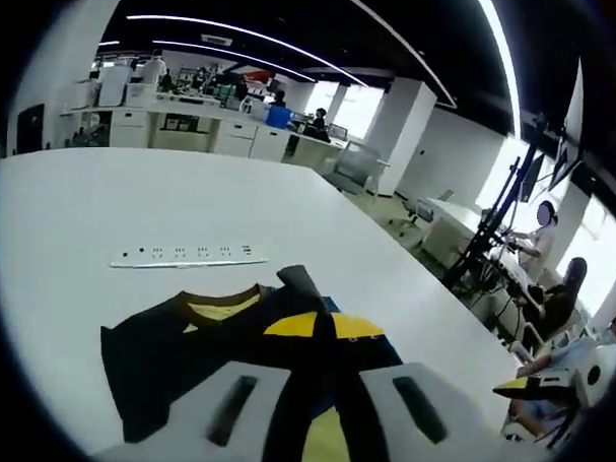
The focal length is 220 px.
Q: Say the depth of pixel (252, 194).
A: 0.58 m
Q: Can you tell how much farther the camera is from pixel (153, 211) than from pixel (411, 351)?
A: 0.08 m
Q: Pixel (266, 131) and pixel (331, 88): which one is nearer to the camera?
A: pixel (266, 131)
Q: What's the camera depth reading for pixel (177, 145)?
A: 2.97 m
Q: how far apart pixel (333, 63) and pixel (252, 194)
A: 5.41 m
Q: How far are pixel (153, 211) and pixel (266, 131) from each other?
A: 1.97 m
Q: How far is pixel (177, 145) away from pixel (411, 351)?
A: 3.97 m
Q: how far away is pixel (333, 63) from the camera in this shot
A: 4.11 m
